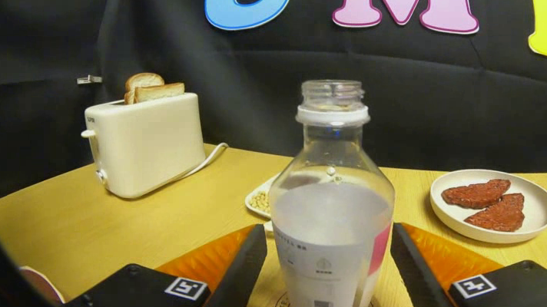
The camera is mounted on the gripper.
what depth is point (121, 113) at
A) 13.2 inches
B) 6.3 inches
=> A) 13.2 inches
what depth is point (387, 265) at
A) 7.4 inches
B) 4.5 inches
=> A) 7.4 inches
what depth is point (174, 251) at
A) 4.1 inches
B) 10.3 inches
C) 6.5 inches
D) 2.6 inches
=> B) 10.3 inches
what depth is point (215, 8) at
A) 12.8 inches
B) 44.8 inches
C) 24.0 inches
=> C) 24.0 inches
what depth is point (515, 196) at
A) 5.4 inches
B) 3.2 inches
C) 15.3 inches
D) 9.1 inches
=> D) 9.1 inches
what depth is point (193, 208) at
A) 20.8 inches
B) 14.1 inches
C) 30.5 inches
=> B) 14.1 inches
